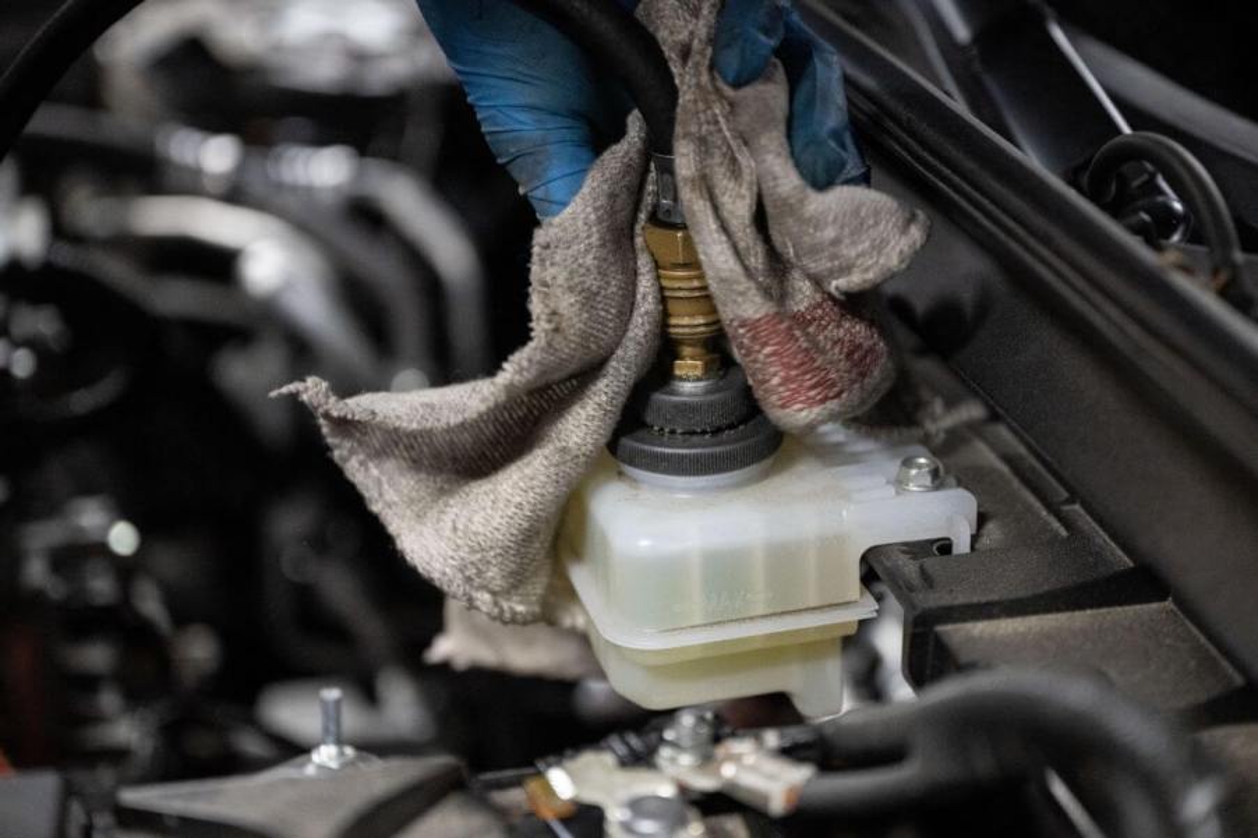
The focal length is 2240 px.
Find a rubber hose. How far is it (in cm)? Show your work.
Pixel: (1013, 749)
Edges: (824, 741), (1218, 778)
Size in the image = sqrt((1218 - 824)^2 + (778 - 741)^2) = 396 px
True size: about 10.0 cm
Depth = focal length * true size / size in the image = 2240 * 10.0 / 396 = 56.6 cm
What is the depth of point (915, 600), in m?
0.664
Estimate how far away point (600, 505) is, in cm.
71.1
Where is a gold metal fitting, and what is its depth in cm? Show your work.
Pixel: (685, 303)
Edges: (667, 227), (703, 378)
Size in the image = sqrt((703 - 667)^2 + (378 - 227)^2) = 155 px
True size: about 4.8 cm
Depth = focal length * true size / size in the image = 2240 * 4.8 / 155 = 69.4 cm
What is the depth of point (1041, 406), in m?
0.661
